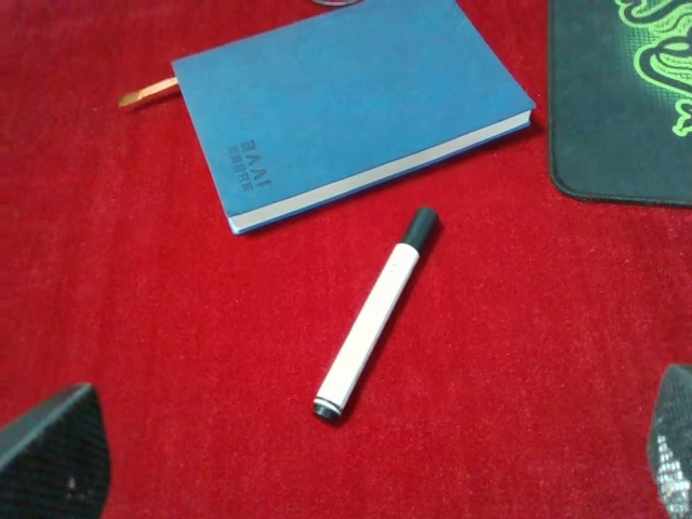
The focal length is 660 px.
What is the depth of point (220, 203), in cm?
45.6
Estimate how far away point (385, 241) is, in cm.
43.1
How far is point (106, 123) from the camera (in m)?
0.50
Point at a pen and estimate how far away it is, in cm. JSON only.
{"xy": [378, 314], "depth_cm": 39.0}
